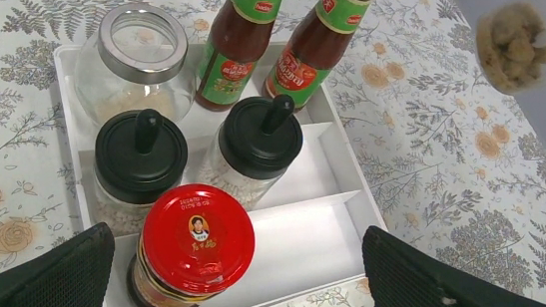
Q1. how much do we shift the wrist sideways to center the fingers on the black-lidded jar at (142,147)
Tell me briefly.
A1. It comes to 64 mm left.

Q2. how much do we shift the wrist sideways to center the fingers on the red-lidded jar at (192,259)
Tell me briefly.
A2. It comes to 27 mm left.

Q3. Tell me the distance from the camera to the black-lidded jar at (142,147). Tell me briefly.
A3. I'd estimate 274 mm.

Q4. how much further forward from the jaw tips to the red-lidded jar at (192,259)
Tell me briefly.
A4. It's 37 mm.

